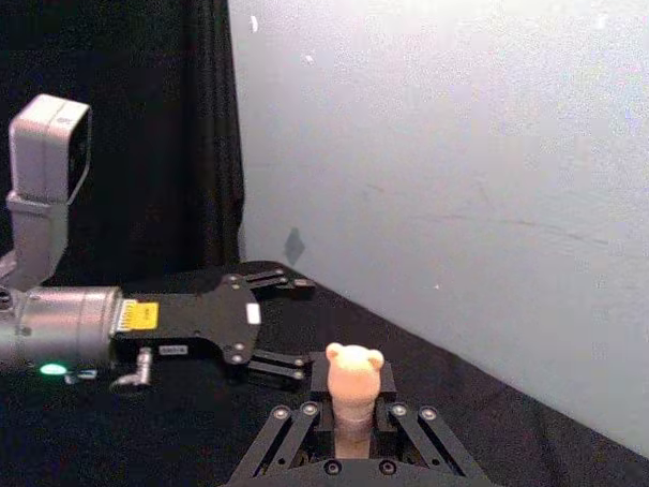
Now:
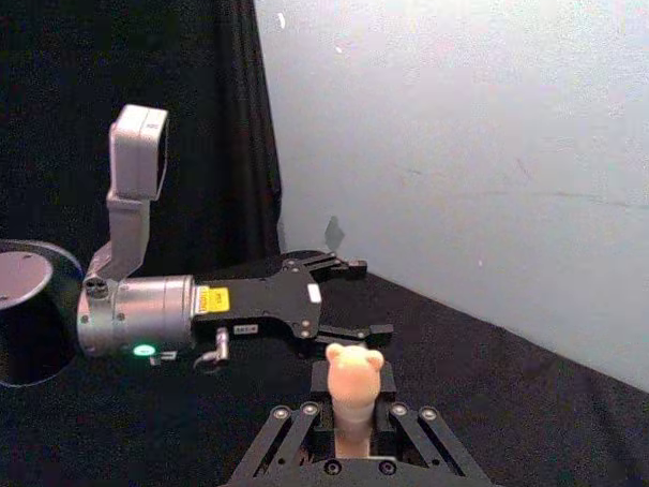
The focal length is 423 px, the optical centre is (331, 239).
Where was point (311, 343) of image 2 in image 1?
[243, 369]
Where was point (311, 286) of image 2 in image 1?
[250, 306]
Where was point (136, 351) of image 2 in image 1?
[44, 370]
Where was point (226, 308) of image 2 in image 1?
[153, 326]
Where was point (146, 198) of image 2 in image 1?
[55, 201]
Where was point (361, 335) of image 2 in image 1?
[299, 362]
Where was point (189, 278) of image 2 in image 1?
[113, 290]
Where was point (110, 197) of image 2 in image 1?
[12, 198]
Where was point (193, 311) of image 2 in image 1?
[114, 328]
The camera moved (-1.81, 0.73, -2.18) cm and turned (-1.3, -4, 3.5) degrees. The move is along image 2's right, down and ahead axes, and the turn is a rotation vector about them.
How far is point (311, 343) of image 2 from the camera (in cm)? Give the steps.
Match in image 1: (243, 369)
Lens distortion: small
Without the rotation = (243, 369) rotated by (1.3, 4, -3.5) degrees = (282, 361)
Shift in x = 282 − 311 = -29 px
Pixels from centre = 282 − 331 = -49 px
Depth = (focal length × move right − pixels from centre × move ahead) ÷ shift = (423 × (-1.81) − (-49) × (-2.18)) ÷ (-29) = (-765.63 − 106.82) ÷ (-29) = -872.45 ÷ (-29) = 30.1 cm
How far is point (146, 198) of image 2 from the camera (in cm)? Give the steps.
Match in image 1: (55, 201)
Lens distortion: small
Without the rotation = (55, 201) rotated by (1.3, 4, -3.5) degrees = (93, 208)
Shift in x = 93 − 146 = -53 px
Pixels from centre = 93 − 331 = -238 px
Depth = (focal length × move right − pixels from centre × move ahead) ÷ shift = (423 × (-1.81) − (-238) × (-2.18)) ÷ (-53) = (-765.63 − 518.84) ÷ (-53) = -1284.47 ÷ (-53) = 24.2 cm
